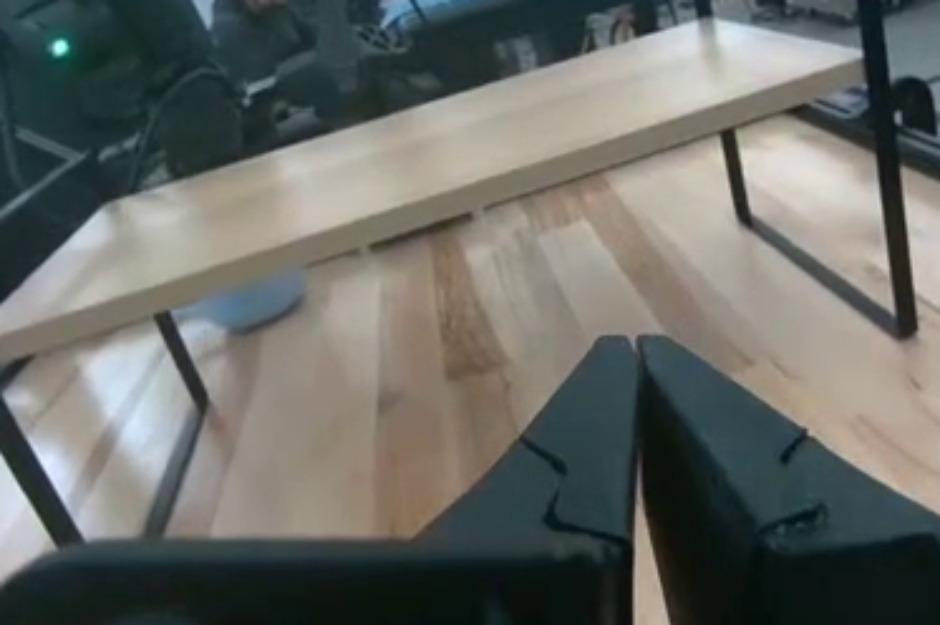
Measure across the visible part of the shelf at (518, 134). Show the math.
True size ≈ 39.7 cm
Edges: (7, 301), (812, 39)
Apparent size = √((812 − 7)² + (301 − 39)²) = 847 px
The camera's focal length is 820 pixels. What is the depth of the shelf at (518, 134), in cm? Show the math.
Depth = focal length × true size ÷ apparent size = 820 × 39.7 ÷ 847 = 38.4 cm
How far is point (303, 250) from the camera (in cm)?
32.7
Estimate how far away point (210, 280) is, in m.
0.323
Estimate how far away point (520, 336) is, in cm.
52.4
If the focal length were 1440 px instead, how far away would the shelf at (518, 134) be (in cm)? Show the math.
Depth = focal length × true size ÷ apparent size = 1440 × 39.7 ÷ 847 = 67.5 cm
